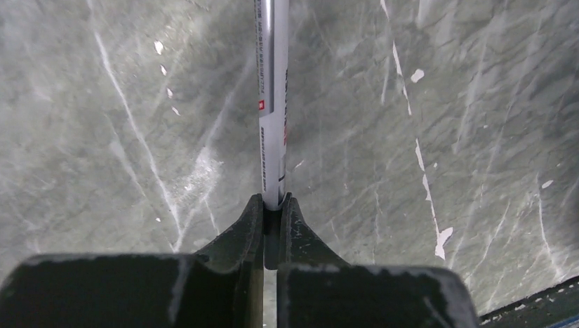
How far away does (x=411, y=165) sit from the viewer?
0.186 meters

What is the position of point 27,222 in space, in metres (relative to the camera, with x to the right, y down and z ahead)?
(-0.142, 0.032, 0.162)

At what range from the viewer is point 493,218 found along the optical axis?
0.728 feet

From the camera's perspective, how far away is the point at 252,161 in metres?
0.167

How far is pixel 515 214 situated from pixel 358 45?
18.3cm

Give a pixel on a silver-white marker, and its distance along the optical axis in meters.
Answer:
(272,102), 0.105 meters

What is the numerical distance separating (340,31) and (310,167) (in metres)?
0.073

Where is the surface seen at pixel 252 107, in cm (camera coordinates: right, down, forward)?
(-1.9, -2.9, 15.3)

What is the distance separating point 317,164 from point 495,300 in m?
0.237

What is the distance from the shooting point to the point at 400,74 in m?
0.158

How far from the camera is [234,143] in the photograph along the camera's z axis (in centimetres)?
16.1

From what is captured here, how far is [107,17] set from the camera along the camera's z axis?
12.5 cm

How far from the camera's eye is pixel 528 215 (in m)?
0.227

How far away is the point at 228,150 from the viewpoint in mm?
162

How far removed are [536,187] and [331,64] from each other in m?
0.181

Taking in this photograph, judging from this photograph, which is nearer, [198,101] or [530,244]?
[198,101]

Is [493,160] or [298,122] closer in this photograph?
[298,122]

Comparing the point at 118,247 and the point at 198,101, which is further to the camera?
the point at 118,247
